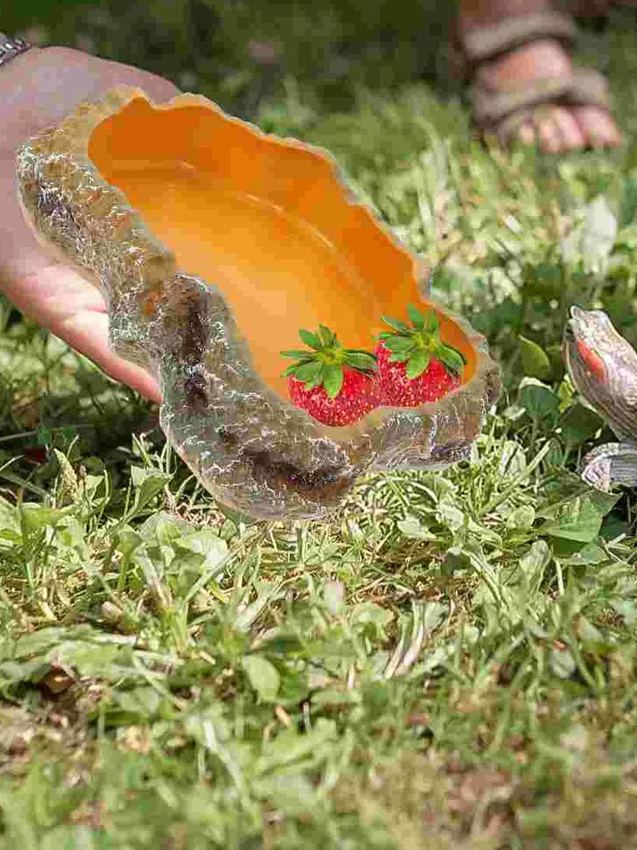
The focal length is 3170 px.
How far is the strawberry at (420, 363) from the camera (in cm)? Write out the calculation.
Edge pixels: (413, 306), (413, 408)
Physical size ~ 3.7 cm
Size in the image = 408 - 306 = 102 px
Distance = focal length * physical size / size in the image = 3170 * 3.7 / 102 = 115.0 cm
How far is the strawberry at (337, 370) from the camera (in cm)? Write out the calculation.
Edge pixels: (327, 326), (327, 426)
Physical size ~ 3.6 cm
Size in the image = 426 - 326 = 100 px
Distance = focal length * physical size / size in the image = 3170 * 3.6 / 100 = 114.1 cm
